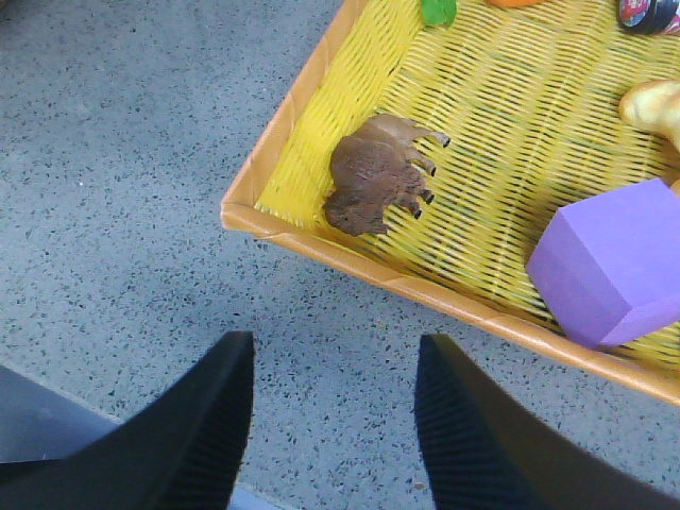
the spot at pixel (x=279, y=226) further than 50 cm from cam
Answer yes or no.
no
Find the distance between the spot at pixel (x=193, y=159) and the camera.
33.1 cm
Camera-to-spot at pixel (x=509, y=141) range?
34.4 cm
The spot at pixel (x=328, y=60) is it farther from camera than the spot at pixel (x=661, y=70)? Answer yes or no.
no
